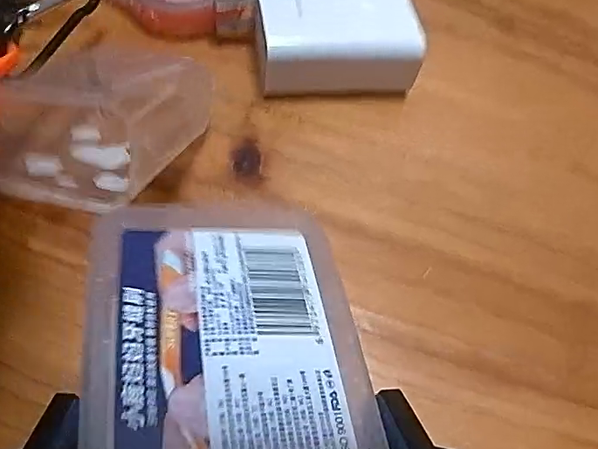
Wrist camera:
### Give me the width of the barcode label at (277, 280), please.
That'd be about 1.4 cm.

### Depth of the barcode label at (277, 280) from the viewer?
I'd say 11.8 cm.

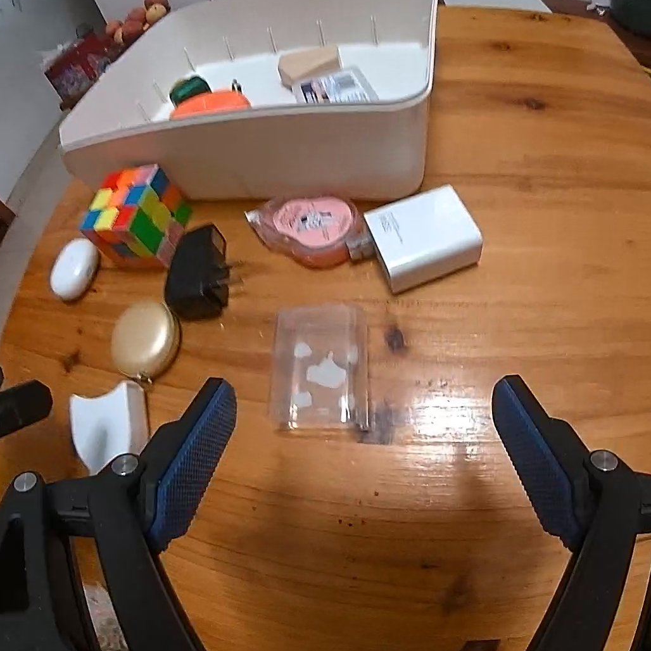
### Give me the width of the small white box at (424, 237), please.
That'd be about 5.6 cm.

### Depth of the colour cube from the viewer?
I'd say 21.7 cm.

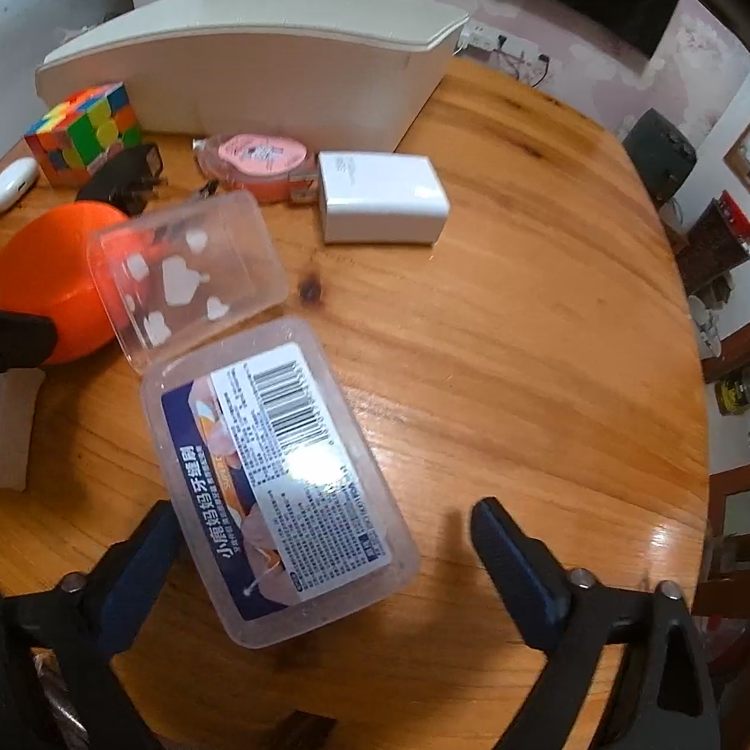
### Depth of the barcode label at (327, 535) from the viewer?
I'd say 9.1 cm.

